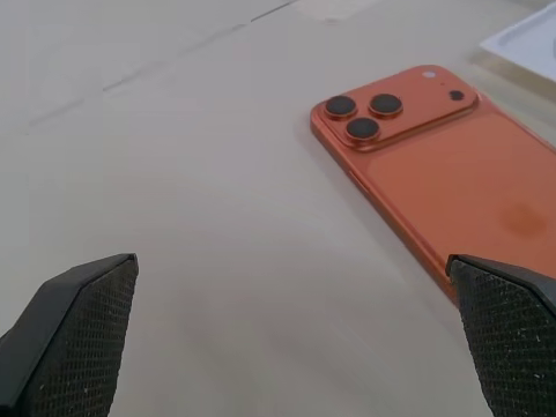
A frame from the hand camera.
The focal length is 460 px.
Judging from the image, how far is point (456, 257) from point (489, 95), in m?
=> 0.18 m
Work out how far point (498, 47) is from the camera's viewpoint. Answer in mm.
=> 251 mm
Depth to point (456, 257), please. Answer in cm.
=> 10 cm
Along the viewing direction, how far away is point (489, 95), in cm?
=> 25 cm
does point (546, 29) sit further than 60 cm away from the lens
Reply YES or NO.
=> NO
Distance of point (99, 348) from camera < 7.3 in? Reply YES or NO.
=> YES
